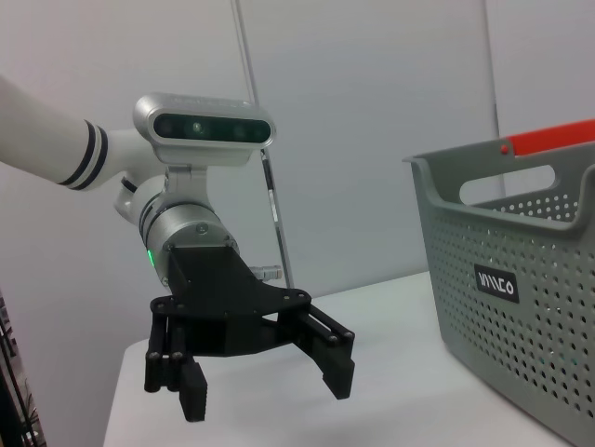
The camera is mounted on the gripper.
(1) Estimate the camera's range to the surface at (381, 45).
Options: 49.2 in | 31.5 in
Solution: 31.5 in
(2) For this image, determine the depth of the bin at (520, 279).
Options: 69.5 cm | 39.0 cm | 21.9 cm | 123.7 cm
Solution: 39.0 cm
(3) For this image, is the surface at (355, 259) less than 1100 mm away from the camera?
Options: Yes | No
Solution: Yes
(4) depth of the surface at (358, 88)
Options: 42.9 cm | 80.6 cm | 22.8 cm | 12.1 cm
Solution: 80.6 cm
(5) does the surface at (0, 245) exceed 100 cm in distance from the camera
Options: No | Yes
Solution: No
